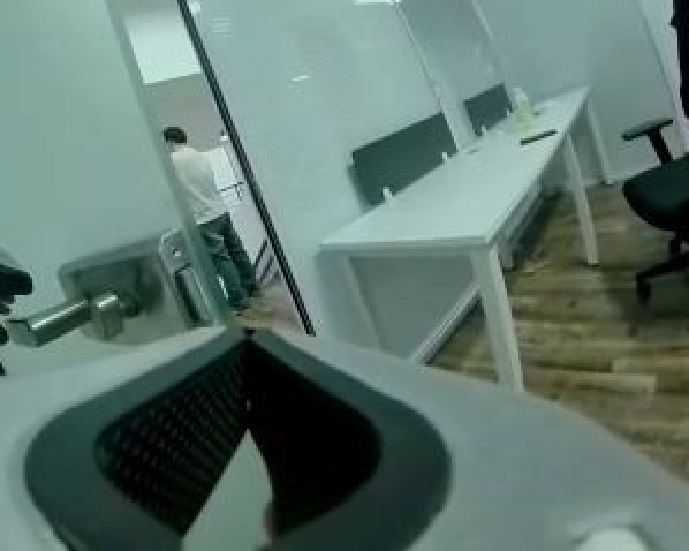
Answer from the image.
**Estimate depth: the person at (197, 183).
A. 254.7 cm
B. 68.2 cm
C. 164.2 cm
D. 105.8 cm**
A

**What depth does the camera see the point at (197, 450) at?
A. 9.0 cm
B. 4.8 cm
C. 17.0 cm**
A

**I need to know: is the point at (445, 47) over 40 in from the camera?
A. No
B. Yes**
B

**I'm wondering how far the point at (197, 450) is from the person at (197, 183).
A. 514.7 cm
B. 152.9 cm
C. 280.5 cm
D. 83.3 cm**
C

